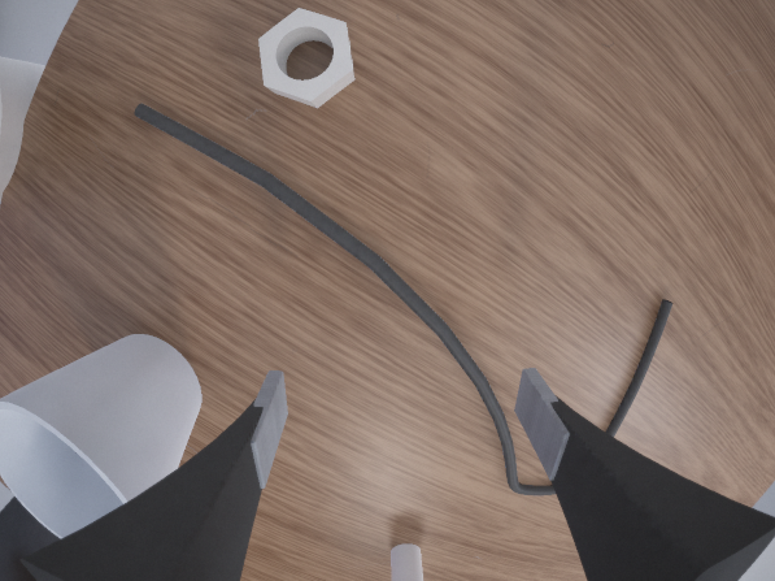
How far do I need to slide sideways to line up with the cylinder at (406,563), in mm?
11 millimeters right.
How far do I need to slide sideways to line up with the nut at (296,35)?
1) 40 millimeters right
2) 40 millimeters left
2)
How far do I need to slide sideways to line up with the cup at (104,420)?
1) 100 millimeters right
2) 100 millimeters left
2)
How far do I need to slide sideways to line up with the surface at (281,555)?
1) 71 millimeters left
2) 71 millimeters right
1)
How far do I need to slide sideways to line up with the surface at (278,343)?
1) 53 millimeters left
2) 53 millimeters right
1)
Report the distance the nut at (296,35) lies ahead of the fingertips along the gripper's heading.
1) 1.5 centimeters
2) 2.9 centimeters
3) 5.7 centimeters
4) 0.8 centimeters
2)
